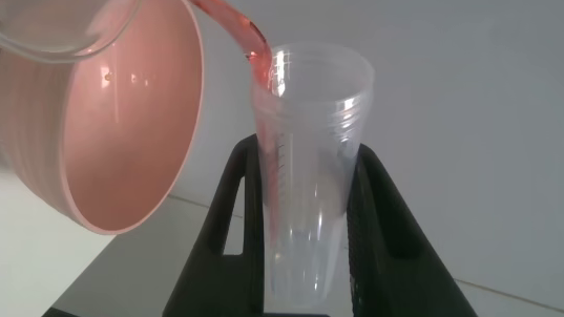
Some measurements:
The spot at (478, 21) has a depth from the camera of 0.256 metres.
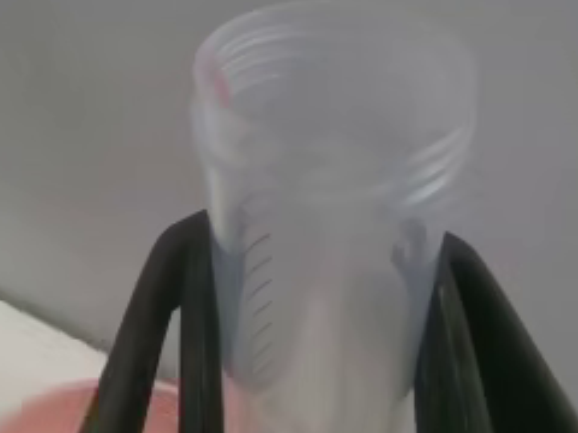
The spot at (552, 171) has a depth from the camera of 0.281 metres.
